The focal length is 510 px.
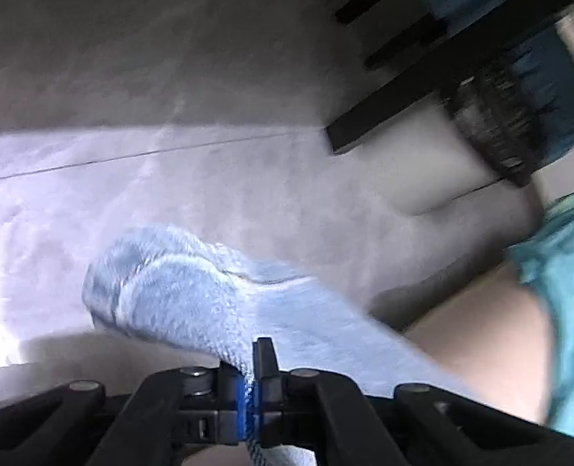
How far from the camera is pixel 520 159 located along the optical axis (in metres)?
0.69

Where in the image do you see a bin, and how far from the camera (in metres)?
(499, 119), 0.669 metres

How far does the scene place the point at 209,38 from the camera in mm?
733

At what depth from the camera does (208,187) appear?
64.8 cm

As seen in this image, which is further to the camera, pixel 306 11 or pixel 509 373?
pixel 306 11

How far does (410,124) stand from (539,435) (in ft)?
2.41

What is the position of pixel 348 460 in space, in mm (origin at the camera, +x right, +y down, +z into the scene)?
(10, 34, 69)

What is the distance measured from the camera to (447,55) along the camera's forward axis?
622mm

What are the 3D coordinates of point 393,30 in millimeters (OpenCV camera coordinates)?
(244, -451, 1046)

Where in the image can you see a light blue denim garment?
(209, 301)

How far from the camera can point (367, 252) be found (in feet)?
2.62

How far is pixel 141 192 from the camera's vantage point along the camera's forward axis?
58.6cm

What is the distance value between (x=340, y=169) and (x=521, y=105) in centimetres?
34.1

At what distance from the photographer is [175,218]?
60.3cm

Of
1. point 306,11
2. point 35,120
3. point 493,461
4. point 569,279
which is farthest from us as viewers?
point 306,11

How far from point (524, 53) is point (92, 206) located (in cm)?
71.1

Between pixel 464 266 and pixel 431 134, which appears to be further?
pixel 464 266

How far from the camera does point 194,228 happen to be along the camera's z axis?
61.6cm

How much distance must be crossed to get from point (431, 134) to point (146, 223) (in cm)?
43.8
